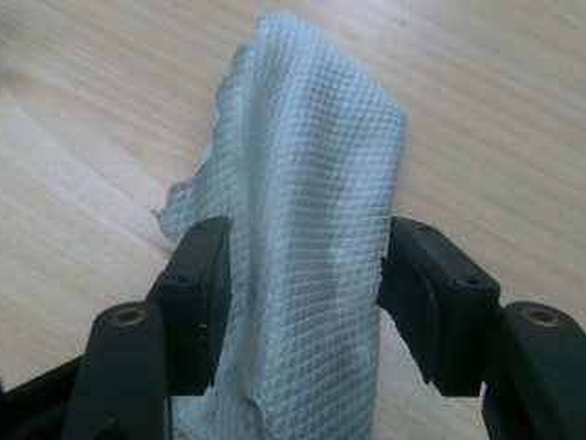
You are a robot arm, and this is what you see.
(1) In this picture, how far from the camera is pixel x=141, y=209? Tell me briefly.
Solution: Approximately 13.2cm.
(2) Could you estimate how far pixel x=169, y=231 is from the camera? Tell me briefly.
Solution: 12.8cm or so.
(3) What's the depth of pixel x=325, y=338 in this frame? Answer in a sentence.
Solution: It's roughly 9.3cm from the lens.
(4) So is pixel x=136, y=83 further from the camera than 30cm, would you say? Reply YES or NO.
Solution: NO
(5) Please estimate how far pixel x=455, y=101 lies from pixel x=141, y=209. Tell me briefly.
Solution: Around 13.7cm.
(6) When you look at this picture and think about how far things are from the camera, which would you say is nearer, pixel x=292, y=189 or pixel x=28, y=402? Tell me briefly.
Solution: Pixel x=28, y=402, I think.
